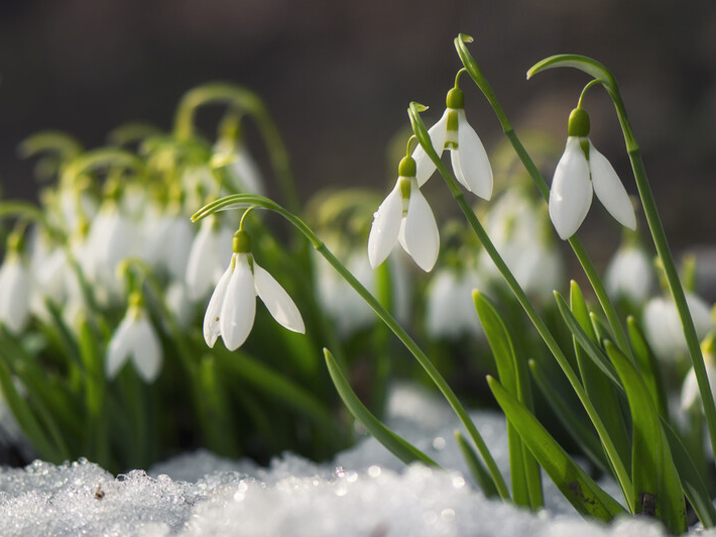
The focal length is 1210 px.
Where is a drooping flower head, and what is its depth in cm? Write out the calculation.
Pixel: (585, 182)
Edges: (574, 108), (576, 231)
Size in pixels = √((576 − 574)² + (231 − 108)²) = 123 px
Actual size ≈ 2.5 cm
Distance from the camera = focal length × actual size / size in pixels = 1210 × 2.5 / 123 = 24.6 cm
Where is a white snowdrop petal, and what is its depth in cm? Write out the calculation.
Pixel: (570, 190)
Edges: (565, 238), (576, 137)
Size in pixels = √((576 − 565)² + (238 − 137)²) = 102 px
Actual size ≈ 2.1 cm
Distance from the camera = focal length × actual size / size in pixels = 1210 × 2.1 / 102 = 24.9 cm
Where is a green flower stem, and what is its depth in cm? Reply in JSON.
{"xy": [666, 260], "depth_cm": 26.2}
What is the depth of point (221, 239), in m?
0.33
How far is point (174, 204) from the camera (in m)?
0.37
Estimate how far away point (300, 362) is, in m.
0.39
